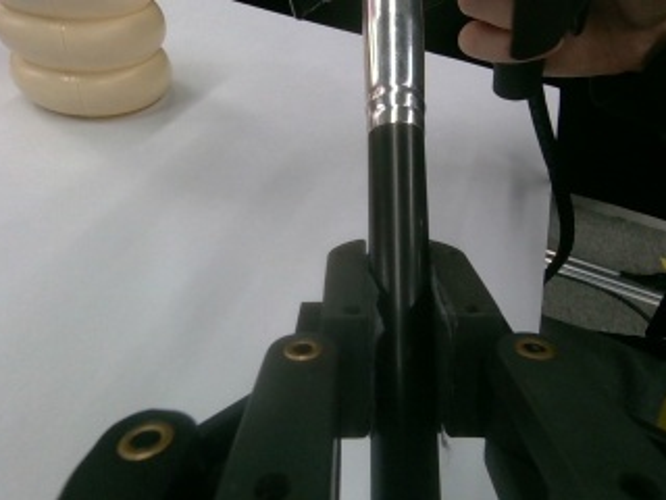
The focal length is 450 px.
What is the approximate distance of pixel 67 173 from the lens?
0.273 meters

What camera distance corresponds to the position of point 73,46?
0.922ft

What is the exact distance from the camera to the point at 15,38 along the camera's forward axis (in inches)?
11.09

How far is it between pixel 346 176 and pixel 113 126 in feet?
0.541

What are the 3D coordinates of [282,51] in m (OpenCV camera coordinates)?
(-0.050, -0.197, 0.448)

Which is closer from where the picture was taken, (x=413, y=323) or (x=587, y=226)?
(x=413, y=323)

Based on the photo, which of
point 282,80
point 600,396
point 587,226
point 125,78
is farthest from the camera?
point 587,226

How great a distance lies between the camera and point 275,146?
0.322 metres

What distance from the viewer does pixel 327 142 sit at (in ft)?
1.099

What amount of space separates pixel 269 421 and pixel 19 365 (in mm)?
178

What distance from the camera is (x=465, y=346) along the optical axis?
67 millimetres

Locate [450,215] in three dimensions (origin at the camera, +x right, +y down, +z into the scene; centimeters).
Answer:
(7.6, -2.2, 28.9)

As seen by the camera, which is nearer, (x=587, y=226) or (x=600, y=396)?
(x=600, y=396)

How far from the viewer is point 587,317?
0.932 meters

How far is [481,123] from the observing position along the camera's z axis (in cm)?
38.8

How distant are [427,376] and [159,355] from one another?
0.147 meters

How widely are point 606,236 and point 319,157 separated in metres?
1.108
